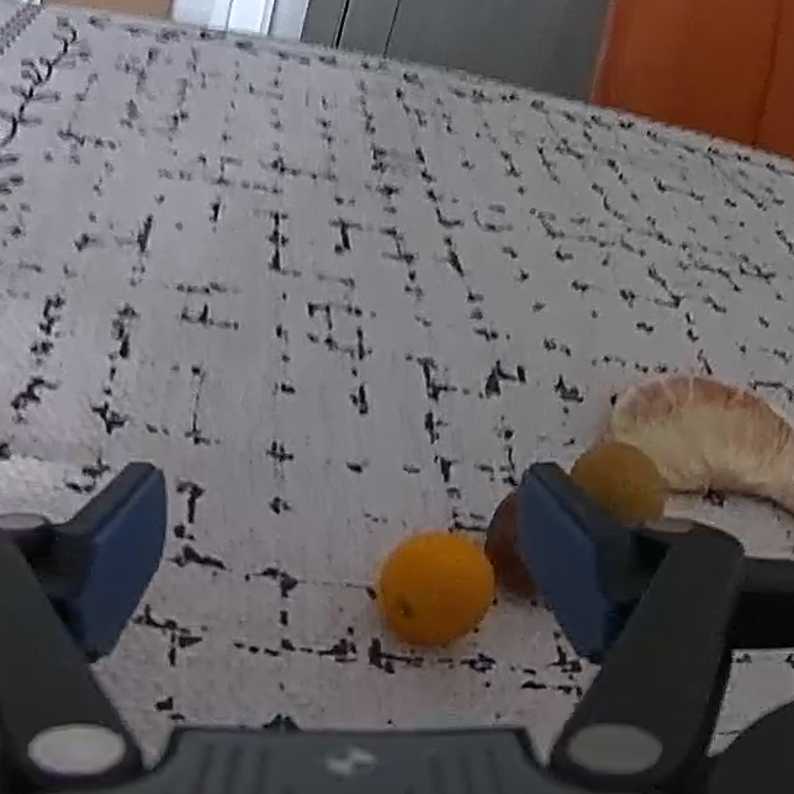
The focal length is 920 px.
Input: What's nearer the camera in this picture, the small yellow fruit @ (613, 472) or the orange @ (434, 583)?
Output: orange
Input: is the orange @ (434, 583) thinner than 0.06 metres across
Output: yes
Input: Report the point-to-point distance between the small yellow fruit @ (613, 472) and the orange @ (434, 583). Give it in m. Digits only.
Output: 0.065
